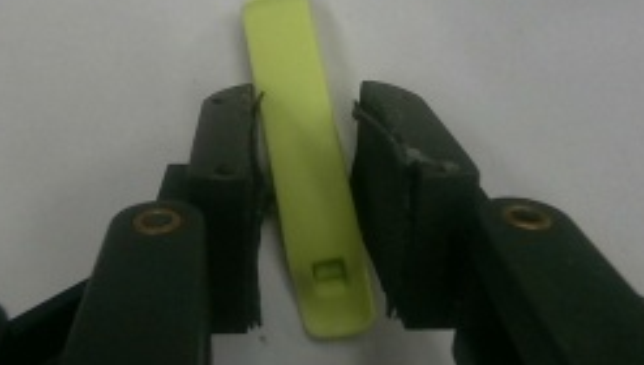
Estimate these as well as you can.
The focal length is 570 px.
Operator: please estimate depth for the spot at x=567, y=147
Answer in a sentence.
Robot: I'd say 112mm.
Operator: Could you estimate how far the flat yellow-green plastic strip near x=288, y=40 is from the camera? Tell me briefly.
Robot: 104mm from the camera.
